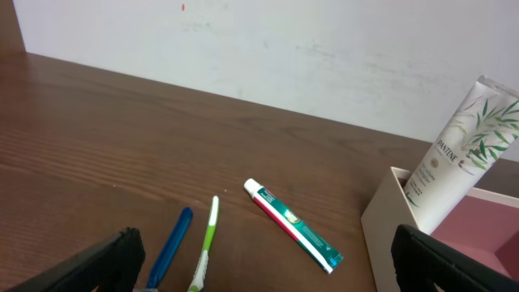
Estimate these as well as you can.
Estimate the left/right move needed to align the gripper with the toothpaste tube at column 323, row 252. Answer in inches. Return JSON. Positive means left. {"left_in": -2.7}
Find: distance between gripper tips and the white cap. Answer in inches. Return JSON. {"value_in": 9.7}
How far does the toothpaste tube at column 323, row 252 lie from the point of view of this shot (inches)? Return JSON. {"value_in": 11.3}
